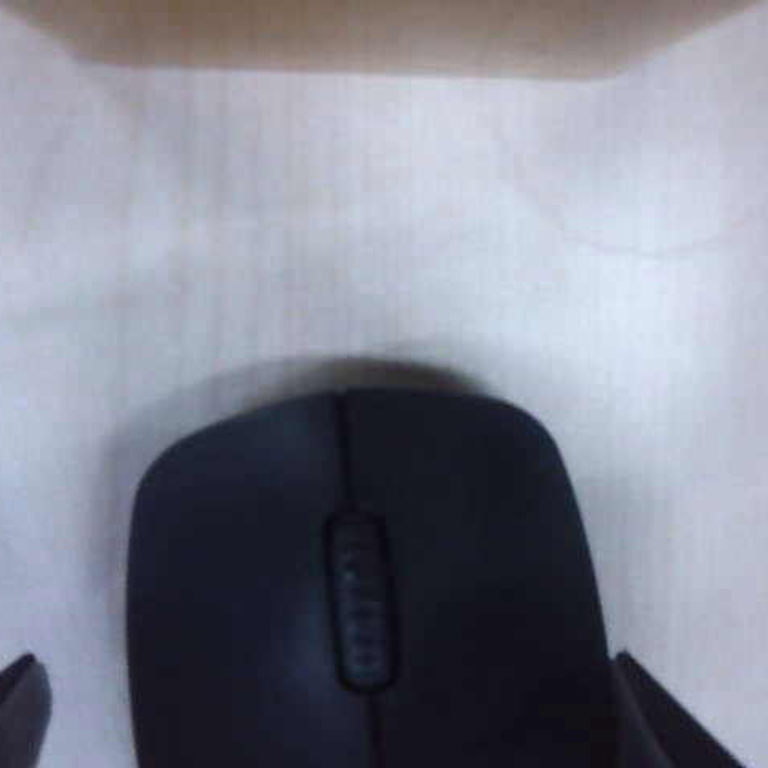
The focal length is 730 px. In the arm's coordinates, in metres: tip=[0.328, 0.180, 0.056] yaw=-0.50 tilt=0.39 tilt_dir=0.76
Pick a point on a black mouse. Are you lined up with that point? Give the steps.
Black mouse: pixel (341, 644)
Going straight down, the gripper lands at: (326, 664)
Offset right in the picture ≈ 0.002 m
Offset up in the picture ≈ 0.008 m
Picture right, in the arm's axes = (cos(yaw), sin(yaw)) = (cos(-0.50), sin(-0.50)) = (0.878, -0.479)
Picture up, in the arm's axes = (-sin(yaw), cos(yaw)) = (0.479, 0.878)
Move = offset right × picture right + offset up × picture up = 0.002 × (0.878, -0.479) + 0.008 × (0.479, 0.878) = (0.006, 0.006) m
Target = tip + move = (0.328, 0.180) + (0.006, 0.006) = (0.334, 0.186) m
Distance to move = √(0.006² + 0.006²) = 0.008 m
Lined up (within 0.02 m)? 0.008 < 0.02, so yes
